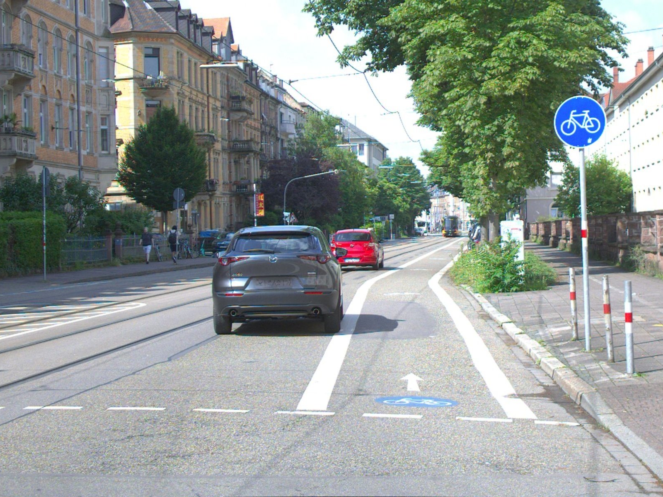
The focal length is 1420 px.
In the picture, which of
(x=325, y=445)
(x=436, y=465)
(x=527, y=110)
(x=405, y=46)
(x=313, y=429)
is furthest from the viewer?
(x=405, y=46)

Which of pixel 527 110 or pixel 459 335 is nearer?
pixel 459 335

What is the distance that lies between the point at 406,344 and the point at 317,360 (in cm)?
230

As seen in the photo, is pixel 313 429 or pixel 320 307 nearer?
pixel 313 429

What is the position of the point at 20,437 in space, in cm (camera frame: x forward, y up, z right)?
(1015, -134, -222)

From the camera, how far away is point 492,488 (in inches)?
330

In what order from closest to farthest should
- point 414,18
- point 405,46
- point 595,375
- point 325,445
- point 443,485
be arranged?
1. point 443,485
2. point 325,445
3. point 595,375
4. point 414,18
5. point 405,46

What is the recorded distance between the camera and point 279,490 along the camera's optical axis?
814 centimetres

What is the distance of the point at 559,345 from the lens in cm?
1725

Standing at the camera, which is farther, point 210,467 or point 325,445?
point 325,445

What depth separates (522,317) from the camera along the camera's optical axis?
22108 millimetres

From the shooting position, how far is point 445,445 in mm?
9988

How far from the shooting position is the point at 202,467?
354 inches

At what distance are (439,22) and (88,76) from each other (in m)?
38.3

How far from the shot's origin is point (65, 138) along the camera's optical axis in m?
72.3

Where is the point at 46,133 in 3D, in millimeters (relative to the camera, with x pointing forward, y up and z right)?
(66075, 5322, -13263)

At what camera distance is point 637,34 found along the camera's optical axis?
4661 centimetres

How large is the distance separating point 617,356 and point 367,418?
4.91 m

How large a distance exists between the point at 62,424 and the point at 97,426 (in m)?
0.33

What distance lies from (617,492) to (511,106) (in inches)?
1171

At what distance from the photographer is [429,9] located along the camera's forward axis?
43.0 metres

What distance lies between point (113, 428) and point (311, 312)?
8630mm

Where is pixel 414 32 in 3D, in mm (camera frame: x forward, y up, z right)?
(45967, 6967, 2687)
